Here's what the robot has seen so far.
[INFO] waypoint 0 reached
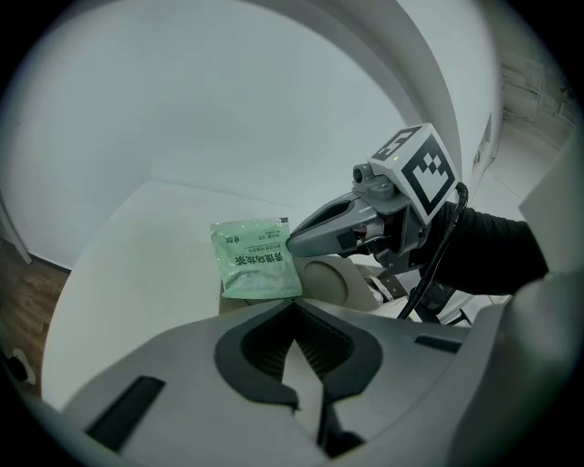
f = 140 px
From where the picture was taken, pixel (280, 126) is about 34.0 centimeters away.
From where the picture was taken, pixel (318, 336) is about 7.2 centimeters away.
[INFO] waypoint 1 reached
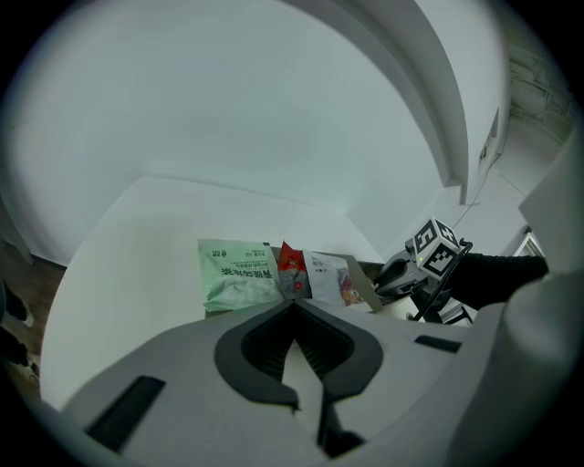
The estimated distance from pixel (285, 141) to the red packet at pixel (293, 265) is 36.4 centimeters.
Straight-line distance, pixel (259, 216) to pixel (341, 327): 31.9 centimeters.
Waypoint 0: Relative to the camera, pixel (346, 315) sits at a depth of 7.3 centimeters.
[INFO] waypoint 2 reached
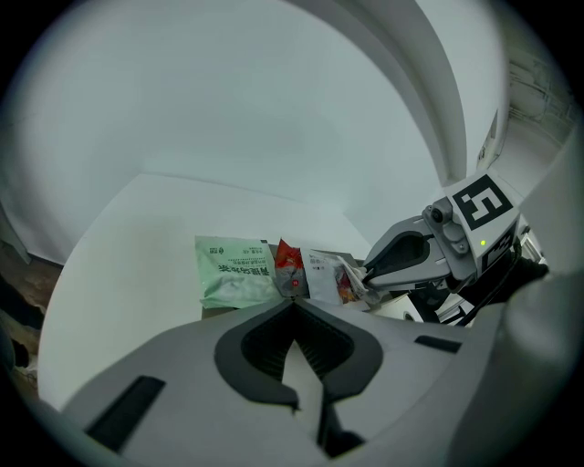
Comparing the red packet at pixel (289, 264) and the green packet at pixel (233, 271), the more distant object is the red packet.
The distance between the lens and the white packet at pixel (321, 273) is 17.0 centimeters.
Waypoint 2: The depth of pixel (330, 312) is 7.9 centimeters.
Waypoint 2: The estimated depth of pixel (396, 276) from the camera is 13.3 centimeters.
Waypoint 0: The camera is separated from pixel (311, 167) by 45.1 centimeters.
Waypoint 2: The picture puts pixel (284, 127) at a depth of 33.2 centimeters.
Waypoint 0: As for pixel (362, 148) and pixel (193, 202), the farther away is pixel (362, 148).
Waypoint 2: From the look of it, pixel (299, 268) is 16.6 centimeters from the camera.
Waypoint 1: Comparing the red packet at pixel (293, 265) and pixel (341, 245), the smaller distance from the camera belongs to the red packet at pixel (293, 265).
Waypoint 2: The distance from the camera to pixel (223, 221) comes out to 27.8 centimeters.
